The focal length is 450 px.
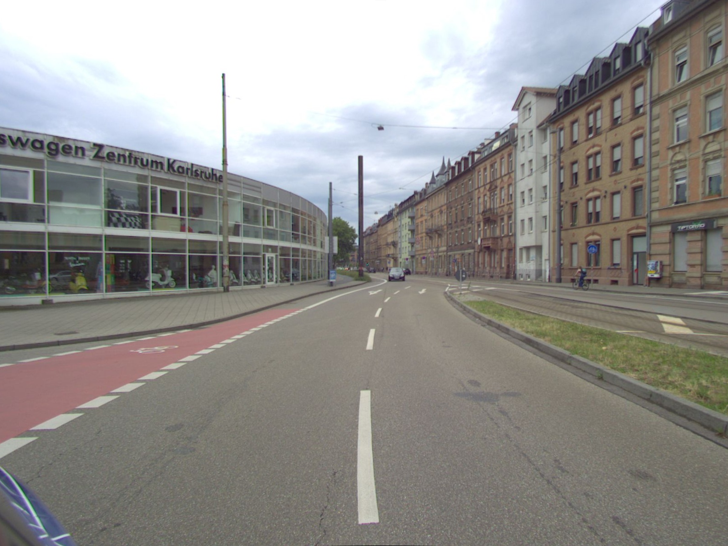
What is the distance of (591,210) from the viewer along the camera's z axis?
3480cm

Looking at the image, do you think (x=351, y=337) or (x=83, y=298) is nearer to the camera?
(x=351, y=337)

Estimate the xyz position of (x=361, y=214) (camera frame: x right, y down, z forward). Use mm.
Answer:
(-155, -5921, 47003)

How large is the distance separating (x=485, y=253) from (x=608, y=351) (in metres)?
52.3

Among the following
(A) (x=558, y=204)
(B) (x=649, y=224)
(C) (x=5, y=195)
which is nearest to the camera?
(C) (x=5, y=195)

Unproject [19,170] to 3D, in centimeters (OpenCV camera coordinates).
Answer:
(-1464, -425, 2001)

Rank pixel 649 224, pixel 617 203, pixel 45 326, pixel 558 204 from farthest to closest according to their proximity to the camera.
pixel 558 204 > pixel 617 203 > pixel 649 224 > pixel 45 326

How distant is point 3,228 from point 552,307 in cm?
2214

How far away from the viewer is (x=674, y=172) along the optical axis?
26.7 metres

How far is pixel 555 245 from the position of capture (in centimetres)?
3996

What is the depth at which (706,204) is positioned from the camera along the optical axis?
24.2 meters

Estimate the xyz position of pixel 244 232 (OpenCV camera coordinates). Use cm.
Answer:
(-780, -254, 3003)

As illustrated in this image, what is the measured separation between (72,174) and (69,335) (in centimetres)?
1411

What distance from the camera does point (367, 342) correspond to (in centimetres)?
934

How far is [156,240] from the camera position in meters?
25.1

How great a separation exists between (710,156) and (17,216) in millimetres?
34005

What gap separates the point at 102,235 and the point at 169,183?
4981mm

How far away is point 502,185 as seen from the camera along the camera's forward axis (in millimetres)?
51460

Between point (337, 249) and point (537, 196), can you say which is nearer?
point (337, 249)

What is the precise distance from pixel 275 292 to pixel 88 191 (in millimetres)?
10935

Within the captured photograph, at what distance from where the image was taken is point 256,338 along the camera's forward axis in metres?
10.6

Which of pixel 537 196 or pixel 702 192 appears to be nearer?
pixel 702 192

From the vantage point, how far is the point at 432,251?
240ft
